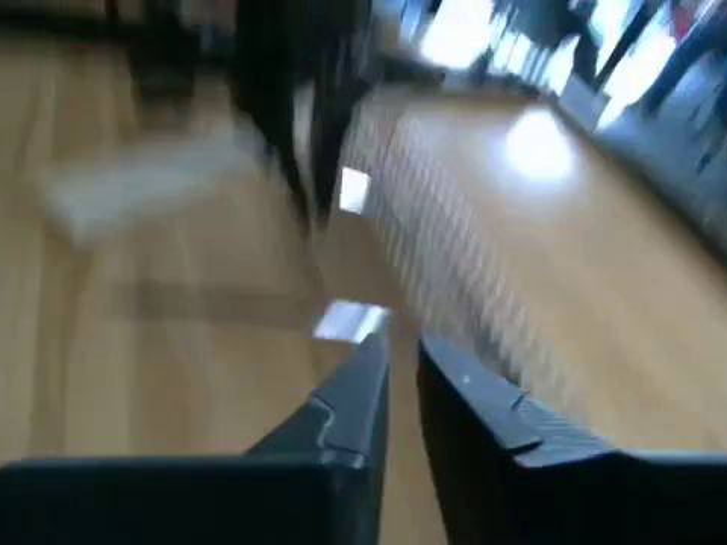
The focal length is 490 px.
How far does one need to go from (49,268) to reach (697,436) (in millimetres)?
463

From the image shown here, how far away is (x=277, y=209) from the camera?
39.8 centimetres

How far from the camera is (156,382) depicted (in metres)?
0.272

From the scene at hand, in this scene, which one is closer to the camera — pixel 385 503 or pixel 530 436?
pixel 530 436

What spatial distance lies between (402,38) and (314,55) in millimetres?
489

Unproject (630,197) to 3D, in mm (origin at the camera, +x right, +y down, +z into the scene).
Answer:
(331, -93, 604)

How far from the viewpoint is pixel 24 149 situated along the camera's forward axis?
1.191 feet

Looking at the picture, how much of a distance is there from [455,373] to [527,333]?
323mm

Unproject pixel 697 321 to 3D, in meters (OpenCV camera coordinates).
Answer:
(0.317, 0.047, 0.462)

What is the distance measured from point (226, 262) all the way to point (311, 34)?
162mm

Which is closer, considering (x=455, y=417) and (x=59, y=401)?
(x=455, y=417)

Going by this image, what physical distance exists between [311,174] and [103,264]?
0.148 meters

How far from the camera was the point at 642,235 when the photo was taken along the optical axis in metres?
0.546

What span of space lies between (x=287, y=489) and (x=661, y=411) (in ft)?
1.360

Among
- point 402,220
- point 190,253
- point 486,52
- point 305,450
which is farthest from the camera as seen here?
point 486,52

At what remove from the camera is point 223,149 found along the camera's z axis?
0.431 metres

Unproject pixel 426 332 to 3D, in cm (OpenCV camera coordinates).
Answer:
(4.5, 4.3, 35.4)

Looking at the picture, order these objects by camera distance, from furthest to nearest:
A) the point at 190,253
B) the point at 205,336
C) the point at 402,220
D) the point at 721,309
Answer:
1. the point at 721,309
2. the point at 402,220
3. the point at 190,253
4. the point at 205,336

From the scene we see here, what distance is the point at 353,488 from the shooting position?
1.31 inches

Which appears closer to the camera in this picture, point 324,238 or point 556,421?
point 556,421

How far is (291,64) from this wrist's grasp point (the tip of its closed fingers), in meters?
0.212

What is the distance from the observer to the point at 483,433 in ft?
0.213

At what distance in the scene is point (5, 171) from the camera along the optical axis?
343 mm

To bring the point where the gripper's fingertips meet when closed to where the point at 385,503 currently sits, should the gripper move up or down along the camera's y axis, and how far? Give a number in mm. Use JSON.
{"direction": "down", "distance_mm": 105}

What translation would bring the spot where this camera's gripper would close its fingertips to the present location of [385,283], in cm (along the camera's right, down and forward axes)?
(0.7, -1.0, 26.7)

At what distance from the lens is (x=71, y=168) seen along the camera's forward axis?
36.2 centimetres

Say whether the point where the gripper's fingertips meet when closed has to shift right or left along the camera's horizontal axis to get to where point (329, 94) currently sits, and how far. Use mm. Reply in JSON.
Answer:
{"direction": "left", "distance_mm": 30}
